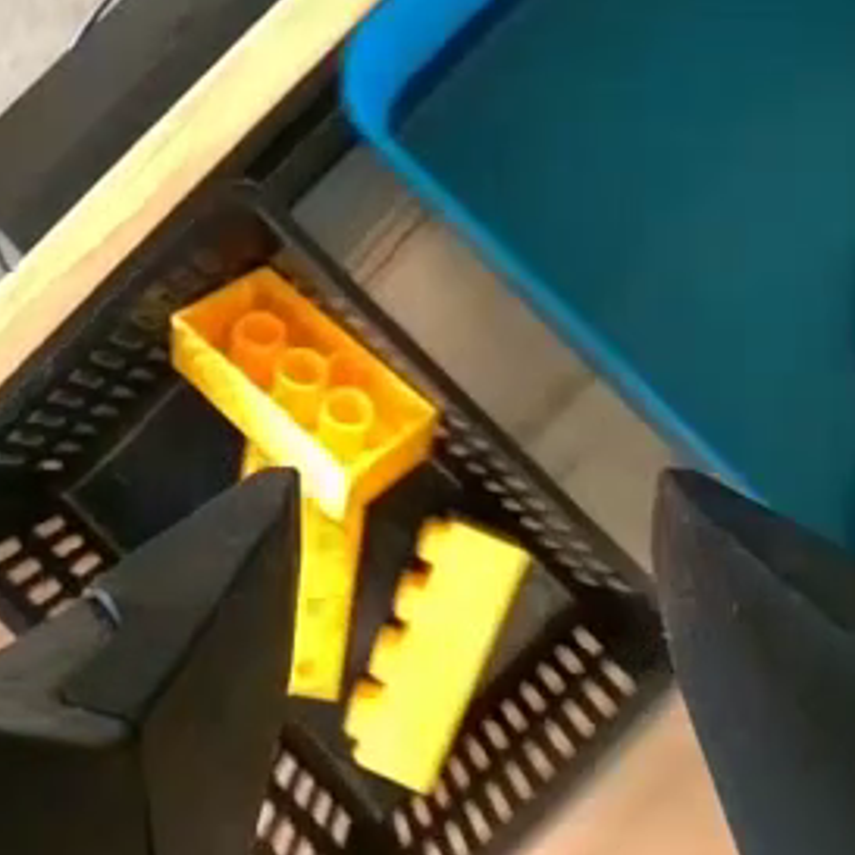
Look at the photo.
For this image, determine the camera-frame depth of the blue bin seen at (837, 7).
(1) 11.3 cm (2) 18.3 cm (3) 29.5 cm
(3)

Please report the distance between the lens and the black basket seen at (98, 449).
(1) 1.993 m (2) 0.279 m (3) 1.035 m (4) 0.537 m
(2)

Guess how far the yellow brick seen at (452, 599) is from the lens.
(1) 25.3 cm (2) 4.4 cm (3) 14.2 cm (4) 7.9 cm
(1)

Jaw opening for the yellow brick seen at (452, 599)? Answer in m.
0.027 m

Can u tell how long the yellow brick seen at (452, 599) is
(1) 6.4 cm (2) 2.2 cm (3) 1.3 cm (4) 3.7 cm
(1)

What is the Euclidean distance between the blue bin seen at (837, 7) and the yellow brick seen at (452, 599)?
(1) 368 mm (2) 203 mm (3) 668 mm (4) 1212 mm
(2)

